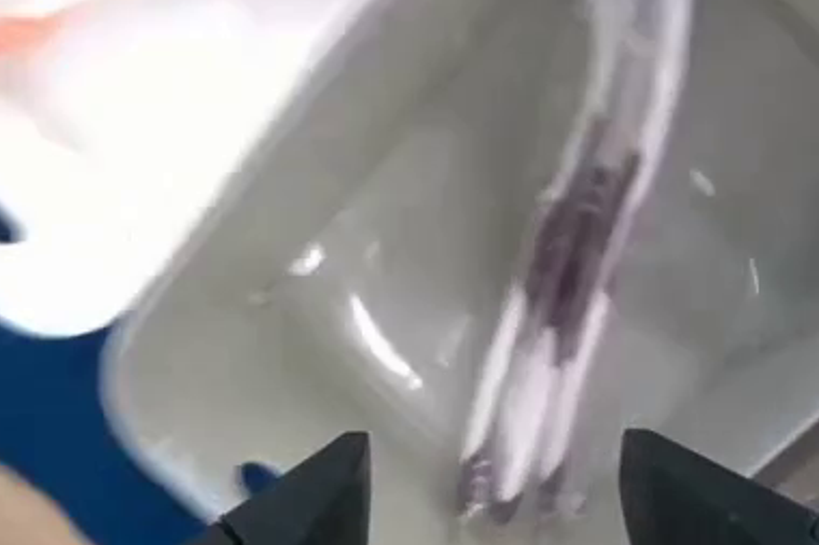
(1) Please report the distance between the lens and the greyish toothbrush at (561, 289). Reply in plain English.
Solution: 20.8 centimetres.
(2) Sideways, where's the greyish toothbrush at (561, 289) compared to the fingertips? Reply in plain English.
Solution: It comes to 2.4 centimetres to the right.
